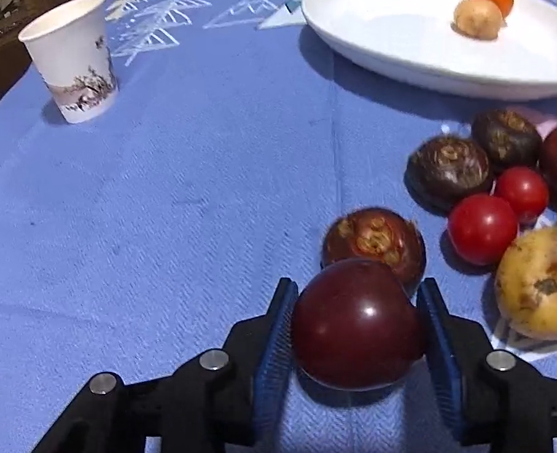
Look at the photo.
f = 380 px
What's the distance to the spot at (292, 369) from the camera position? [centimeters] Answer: 13 cm from the camera.
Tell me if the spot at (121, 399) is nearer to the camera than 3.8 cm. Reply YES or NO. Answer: NO
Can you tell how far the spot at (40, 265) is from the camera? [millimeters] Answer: I'd say 177 mm.
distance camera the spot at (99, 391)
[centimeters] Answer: It's 7 cm away.
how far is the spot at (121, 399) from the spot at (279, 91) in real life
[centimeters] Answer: approx 22 cm
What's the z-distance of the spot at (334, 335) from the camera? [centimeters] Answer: Roughly 10 cm from the viewpoint.
